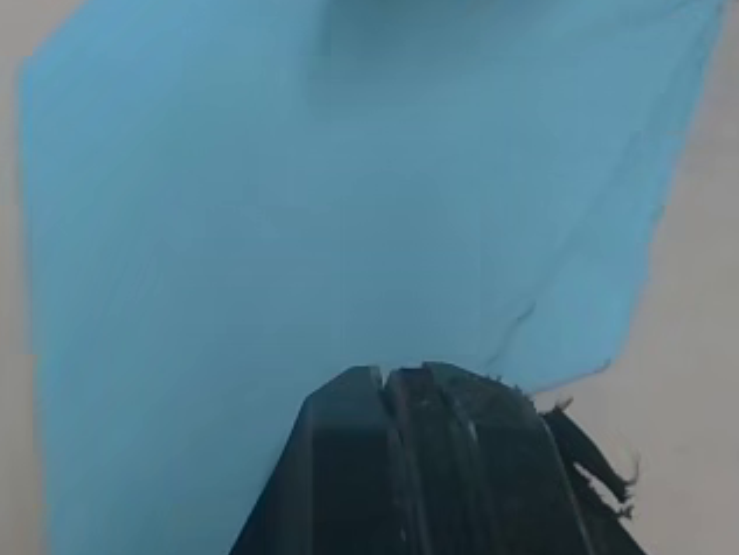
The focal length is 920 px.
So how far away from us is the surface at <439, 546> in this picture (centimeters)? 6.0 cm
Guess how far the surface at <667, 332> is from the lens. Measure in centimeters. 11.2 cm
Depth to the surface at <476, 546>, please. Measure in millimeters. 61 mm
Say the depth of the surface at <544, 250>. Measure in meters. 0.106 m
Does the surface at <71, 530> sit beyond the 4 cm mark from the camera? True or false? True
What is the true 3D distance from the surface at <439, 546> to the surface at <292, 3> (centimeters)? 8.4 cm
